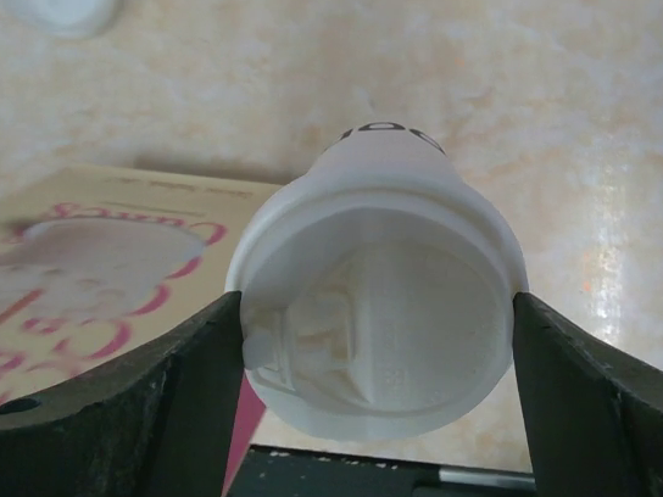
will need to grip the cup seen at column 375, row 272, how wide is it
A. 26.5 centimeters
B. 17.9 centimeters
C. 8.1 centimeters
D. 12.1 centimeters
C.
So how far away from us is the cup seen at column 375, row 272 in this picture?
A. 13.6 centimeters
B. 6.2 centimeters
A.
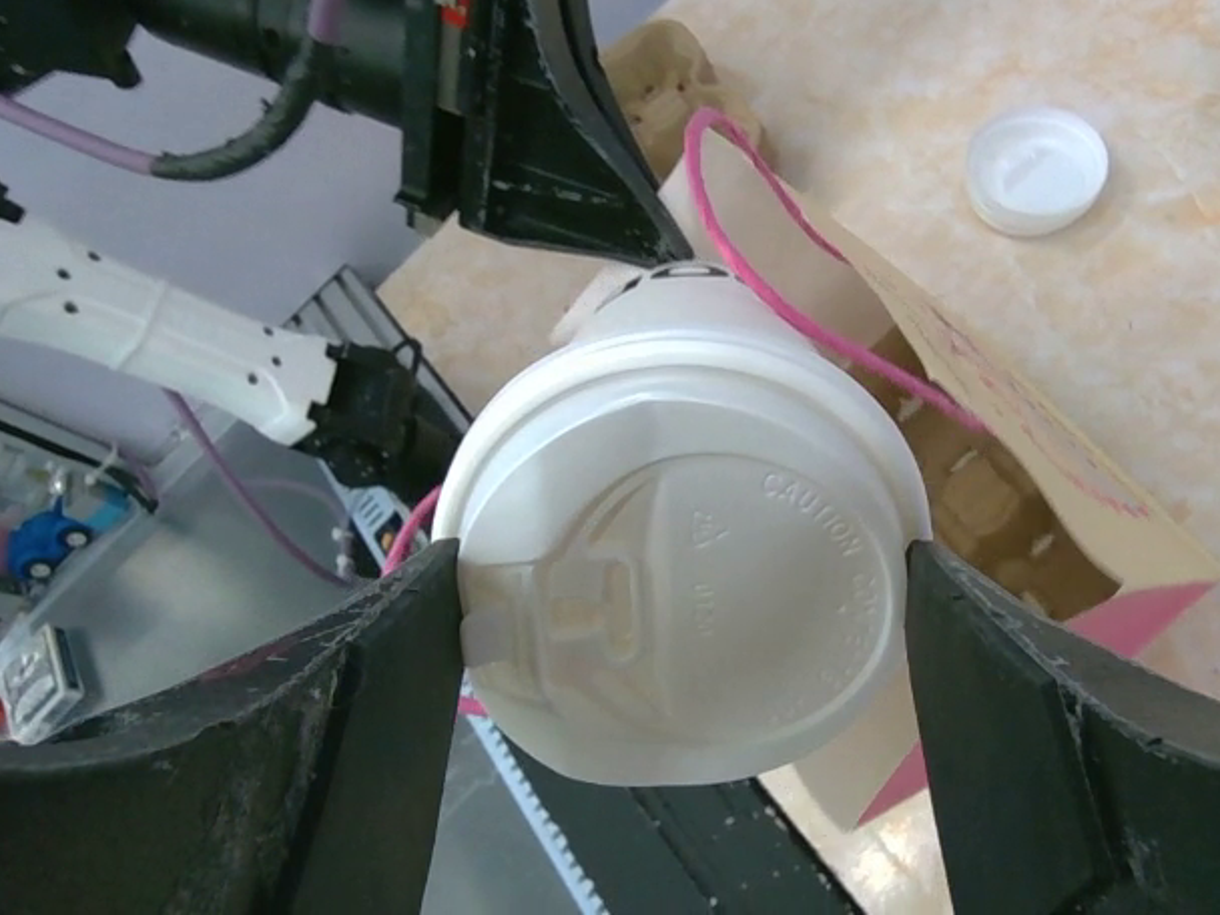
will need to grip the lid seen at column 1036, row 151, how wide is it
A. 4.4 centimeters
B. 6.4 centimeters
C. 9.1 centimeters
C.
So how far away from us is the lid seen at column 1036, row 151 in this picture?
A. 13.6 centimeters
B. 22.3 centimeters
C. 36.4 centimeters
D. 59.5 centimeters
D.
